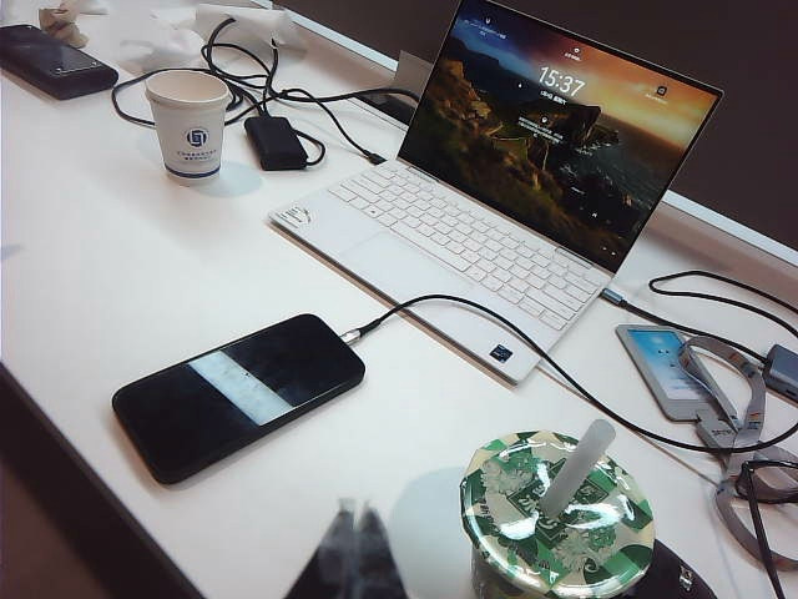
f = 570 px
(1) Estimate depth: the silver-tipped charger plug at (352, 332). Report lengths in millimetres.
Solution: Depth: 465 millimetres.
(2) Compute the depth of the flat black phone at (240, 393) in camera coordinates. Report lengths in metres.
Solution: I'd say 0.395 metres.
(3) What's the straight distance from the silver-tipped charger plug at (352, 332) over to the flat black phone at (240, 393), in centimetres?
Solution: Looks like 10.7 centimetres.
